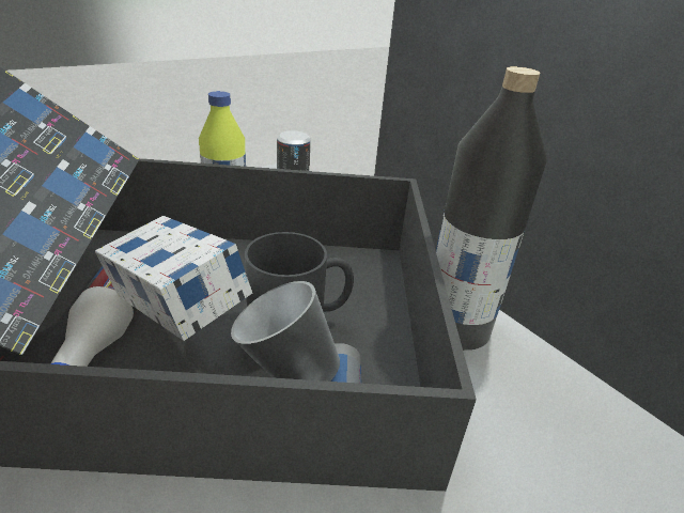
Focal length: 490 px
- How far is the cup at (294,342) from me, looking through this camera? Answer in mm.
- 425 mm
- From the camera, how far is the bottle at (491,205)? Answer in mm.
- 482 mm
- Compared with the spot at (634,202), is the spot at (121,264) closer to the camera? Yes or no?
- Yes
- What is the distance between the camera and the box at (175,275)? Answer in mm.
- 432 mm
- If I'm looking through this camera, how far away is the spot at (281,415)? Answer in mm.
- 380 mm
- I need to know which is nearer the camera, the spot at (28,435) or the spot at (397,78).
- The spot at (28,435)
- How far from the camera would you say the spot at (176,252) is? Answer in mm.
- 468 mm
